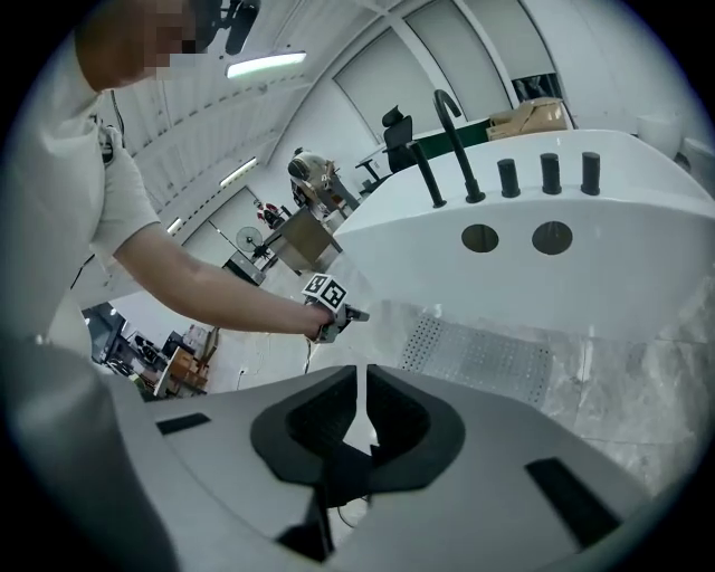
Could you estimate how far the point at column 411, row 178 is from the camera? 80.2 cm.
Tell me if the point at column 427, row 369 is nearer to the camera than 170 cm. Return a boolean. True
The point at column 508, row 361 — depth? 50.9 cm.
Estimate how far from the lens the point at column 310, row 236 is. The camera is 191.6 cm from the point at column 310, row 236.
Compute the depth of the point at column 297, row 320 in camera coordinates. Its depth is about 33.9 cm.
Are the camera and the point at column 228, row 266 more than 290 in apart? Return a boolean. False
